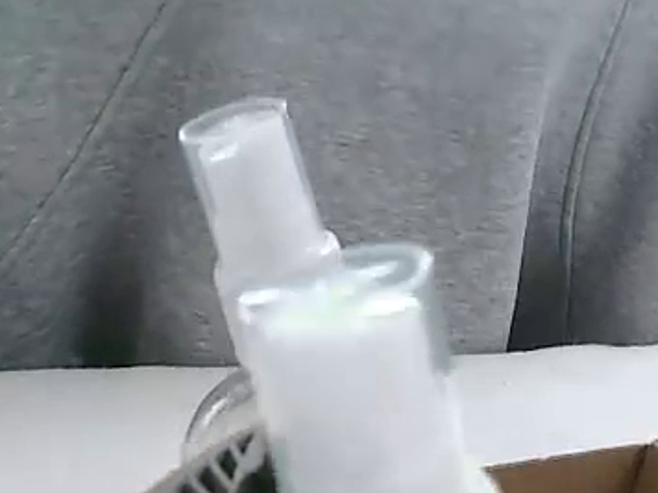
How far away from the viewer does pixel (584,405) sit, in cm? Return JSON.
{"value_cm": 40.9}

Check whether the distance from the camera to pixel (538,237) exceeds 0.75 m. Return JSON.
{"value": false}

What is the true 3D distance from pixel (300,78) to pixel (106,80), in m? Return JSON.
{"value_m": 0.087}

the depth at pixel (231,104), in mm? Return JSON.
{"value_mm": 385}

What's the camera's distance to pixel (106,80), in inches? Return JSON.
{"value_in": 14.8}

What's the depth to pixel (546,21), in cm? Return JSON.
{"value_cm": 41.0}

